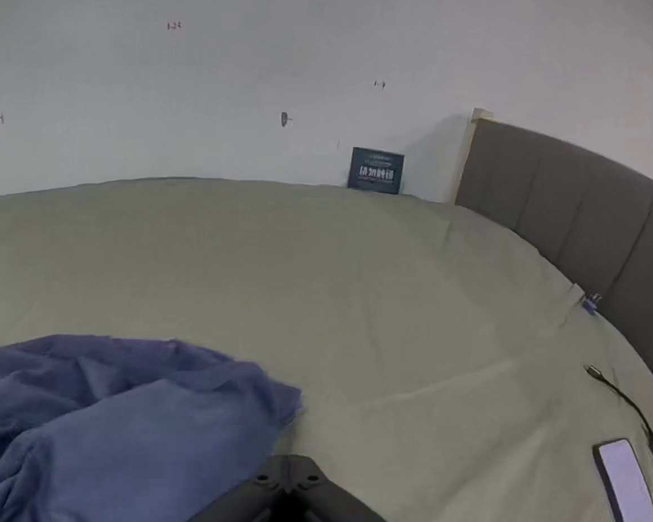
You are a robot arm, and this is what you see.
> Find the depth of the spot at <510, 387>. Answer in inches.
Approximately 11.4 inches
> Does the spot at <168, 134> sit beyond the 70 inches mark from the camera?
No
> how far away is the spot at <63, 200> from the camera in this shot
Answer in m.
Approximately 0.614 metres
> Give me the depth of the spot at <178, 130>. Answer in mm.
Approximately 834 millimetres
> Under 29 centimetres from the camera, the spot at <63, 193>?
No
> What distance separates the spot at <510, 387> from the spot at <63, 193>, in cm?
Approximately 104.9 centimetres
